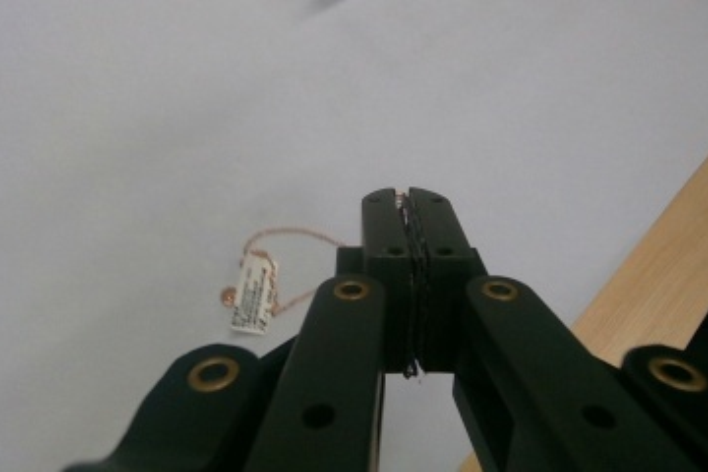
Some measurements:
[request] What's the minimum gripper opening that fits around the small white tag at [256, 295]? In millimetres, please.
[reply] The small white tag at [256, 295]: about 15 mm.
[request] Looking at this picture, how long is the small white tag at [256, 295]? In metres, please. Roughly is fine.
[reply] About 0.03 m.
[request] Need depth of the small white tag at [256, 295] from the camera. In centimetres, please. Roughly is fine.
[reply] I'd say 17 cm.
